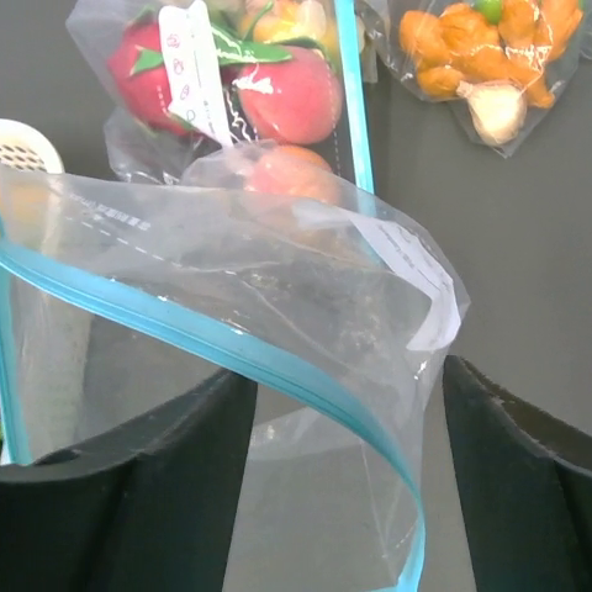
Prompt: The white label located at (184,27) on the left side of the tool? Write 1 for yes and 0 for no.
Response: 1

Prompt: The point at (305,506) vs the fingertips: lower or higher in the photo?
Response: In the photo, the point at (305,506) appears lower than the fingertips.

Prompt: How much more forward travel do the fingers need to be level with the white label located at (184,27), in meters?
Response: Looks like 0.258 meters.

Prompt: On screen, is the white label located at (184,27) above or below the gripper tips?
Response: The white label located at (184,27) appears above the gripper tips in the frame.

